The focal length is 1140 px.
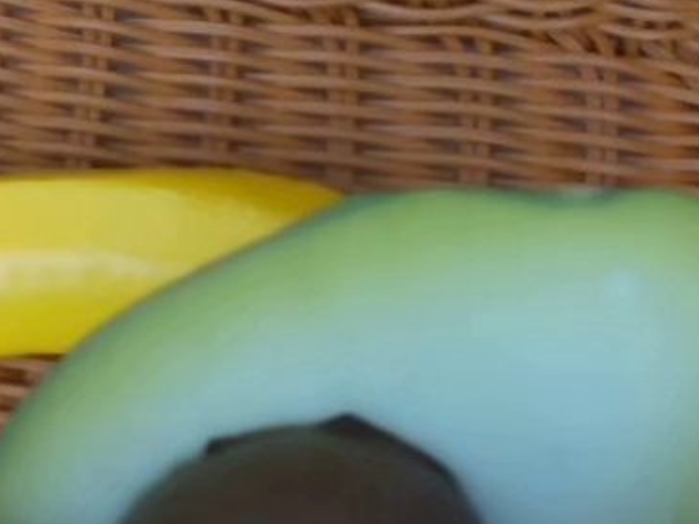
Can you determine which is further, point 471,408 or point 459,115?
point 459,115

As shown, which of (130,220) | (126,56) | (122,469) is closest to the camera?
(122,469)

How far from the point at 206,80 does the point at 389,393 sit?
0.14 m

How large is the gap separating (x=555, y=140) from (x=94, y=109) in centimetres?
9.0

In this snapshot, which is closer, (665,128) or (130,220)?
(130,220)

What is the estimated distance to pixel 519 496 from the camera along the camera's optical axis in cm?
9.6

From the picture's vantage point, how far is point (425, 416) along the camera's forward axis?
9.6 cm

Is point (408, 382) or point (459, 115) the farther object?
point (459, 115)

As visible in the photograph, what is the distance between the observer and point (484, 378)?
0.10 metres

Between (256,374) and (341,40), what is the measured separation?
0.458 feet

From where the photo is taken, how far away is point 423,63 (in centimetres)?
22.5

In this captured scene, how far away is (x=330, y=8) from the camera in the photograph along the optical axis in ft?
0.73

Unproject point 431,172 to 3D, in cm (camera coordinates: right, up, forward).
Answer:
(1.6, 1.7, 22.3)

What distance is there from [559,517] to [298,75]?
14.2 centimetres

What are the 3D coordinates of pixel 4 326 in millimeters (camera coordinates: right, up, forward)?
(-54, -10, 177)

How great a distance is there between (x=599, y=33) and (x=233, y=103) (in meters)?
0.07

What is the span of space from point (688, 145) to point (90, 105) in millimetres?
116

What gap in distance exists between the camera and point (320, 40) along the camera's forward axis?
22.5 cm

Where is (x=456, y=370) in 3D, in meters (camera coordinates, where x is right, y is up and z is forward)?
(0.009, -0.009, 0.096)

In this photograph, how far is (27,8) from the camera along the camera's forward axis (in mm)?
221

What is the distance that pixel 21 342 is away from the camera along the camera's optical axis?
0.18 meters

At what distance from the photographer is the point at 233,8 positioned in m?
0.22

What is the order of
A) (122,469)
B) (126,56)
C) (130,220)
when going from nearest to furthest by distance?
(122,469)
(130,220)
(126,56)
